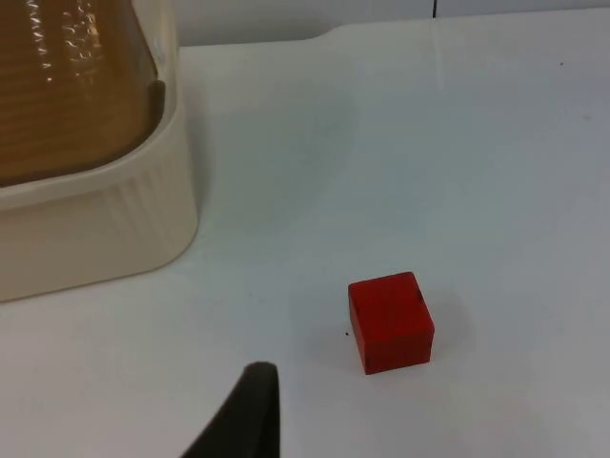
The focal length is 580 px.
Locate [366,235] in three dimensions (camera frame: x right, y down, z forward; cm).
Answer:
(5.5, -0.9, 51.2)

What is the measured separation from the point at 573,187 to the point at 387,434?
0.288m

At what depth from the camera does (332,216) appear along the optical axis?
530mm

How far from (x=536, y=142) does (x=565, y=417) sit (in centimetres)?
28.0

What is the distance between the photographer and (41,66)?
394mm

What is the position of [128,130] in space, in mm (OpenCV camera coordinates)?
(-126, -83, 418)

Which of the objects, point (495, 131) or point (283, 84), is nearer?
point (495, 131)

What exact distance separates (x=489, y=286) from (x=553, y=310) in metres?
0.049

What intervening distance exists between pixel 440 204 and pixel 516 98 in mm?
174

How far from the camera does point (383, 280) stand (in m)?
0.421

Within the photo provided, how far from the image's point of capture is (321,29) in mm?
750

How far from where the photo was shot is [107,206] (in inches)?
16.98

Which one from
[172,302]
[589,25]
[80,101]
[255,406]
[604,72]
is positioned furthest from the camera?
[589,25]

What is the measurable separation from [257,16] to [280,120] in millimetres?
196

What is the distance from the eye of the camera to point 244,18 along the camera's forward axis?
743 millimetres

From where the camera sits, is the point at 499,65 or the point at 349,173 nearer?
the point at 349,173

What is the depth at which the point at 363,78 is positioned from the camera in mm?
661

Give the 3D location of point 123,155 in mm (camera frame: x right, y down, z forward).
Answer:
(-128, -64, 415)

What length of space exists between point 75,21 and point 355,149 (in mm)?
284

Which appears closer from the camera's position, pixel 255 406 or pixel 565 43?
pixel 255 406

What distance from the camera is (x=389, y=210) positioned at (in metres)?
0.528

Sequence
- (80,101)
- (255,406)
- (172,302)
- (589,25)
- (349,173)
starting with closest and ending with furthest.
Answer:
(255,406) < (80,101) < (172,302) < (349,173) < (589,25)

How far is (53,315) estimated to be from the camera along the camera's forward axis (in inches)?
19.17
